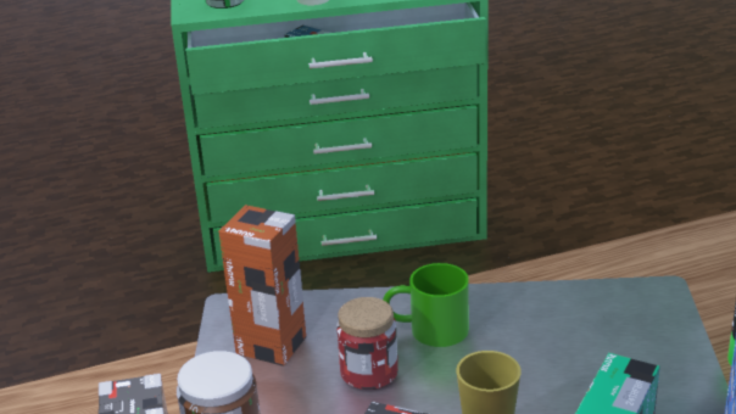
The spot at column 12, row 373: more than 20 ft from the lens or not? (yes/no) No
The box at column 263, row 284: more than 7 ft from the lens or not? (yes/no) No
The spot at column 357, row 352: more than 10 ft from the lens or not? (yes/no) No
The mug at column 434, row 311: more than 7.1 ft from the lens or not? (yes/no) No
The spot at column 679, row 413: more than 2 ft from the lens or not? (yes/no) Yes
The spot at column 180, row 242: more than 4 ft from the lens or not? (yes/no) Yes
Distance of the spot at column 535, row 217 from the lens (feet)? 9.6 ft
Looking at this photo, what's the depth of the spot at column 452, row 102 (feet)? 8.7 ft
